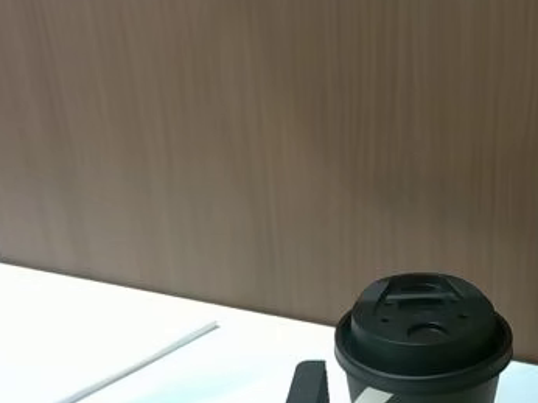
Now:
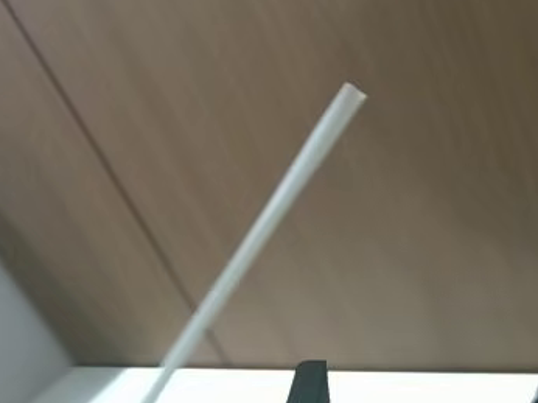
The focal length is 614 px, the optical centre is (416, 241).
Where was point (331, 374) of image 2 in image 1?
[121, 290]
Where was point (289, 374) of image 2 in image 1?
[70, 281]
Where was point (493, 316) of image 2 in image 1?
[318, 259]
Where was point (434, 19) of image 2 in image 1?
out of view
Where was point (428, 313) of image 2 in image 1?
[251, 242]
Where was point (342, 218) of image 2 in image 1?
[193, 116]
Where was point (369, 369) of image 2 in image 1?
[166, 294]
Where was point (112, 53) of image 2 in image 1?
out of view
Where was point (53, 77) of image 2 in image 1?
out of view
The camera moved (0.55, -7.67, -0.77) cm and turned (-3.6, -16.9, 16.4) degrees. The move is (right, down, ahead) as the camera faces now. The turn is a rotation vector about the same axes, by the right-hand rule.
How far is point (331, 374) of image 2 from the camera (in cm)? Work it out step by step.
In image 1: (121, 290)
Lens distortion: small
With the camera's turn undone = (121, 290) rotated by (3.6, 16.9, -16.4) degrees = (338, 299)
Disparity in y = 299 - 374 = -75 px
Pixels from centre = 299 - 241 = 58 px
Depth = (focal length * move down - pixels from centre * move ahead) / disparity = (614 * (-7.67) - 58 * (-0.77)) / (-75) = (-4709.38 - (-44.66)) / (-75) = -4664.72 / (-75) = 62.2 cm
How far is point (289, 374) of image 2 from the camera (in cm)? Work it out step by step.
In image 1: (70, 281)
Lens distortion: small
With the camera's turn undone = (70, 281) rotated by (3.6, 16.9, -16.4) degrees = (296, 302)
Disparity in y = 302 - 374 = -72 px
Pixels from centre = 302 - 241 = 61 px
Depth = (focal length * move down - pixels from centre * move ahead) / disparity = (614 * (-7.67) - 61 * (-0.77)) / (-72) = (-4709.38 - (-46.97)) / (-72) = -4662.41 / (-72) = 64.8 cm
